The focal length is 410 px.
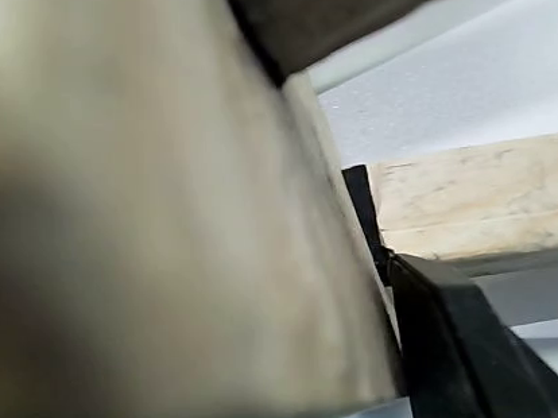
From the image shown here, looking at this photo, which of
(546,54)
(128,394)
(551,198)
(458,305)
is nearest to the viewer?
(128,394)

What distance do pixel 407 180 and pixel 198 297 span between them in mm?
76

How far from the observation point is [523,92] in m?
0.156

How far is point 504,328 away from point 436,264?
2.1 centimetres

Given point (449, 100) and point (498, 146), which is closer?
point (498, 146)

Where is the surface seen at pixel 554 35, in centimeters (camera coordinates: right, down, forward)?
(11.2, -7.1, 16.4)

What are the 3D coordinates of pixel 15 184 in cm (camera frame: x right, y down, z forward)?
(-2.6, -0.2, 4.4)

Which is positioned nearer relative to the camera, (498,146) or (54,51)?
(54,51)

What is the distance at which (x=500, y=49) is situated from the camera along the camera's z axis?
0.168 meters

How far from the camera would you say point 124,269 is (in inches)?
1.70

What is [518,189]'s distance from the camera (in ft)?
0.321

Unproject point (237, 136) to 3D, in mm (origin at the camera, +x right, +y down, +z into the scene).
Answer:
(-6, -10, 61)

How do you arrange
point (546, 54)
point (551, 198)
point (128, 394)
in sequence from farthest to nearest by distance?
point (546, 54), point (551, 198), point (128, 394)

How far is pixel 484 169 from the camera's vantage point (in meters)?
0.102

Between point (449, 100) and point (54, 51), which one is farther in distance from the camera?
point (449, 100)

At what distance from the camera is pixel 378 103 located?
0.174m

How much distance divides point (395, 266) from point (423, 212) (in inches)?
1.03

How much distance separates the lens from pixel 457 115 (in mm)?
160

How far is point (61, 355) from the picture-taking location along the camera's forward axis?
0.133 feet

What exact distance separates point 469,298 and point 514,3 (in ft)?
0.545

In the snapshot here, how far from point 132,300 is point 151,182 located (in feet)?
0.043

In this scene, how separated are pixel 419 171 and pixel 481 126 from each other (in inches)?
2.54

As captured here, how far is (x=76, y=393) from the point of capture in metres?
0.039
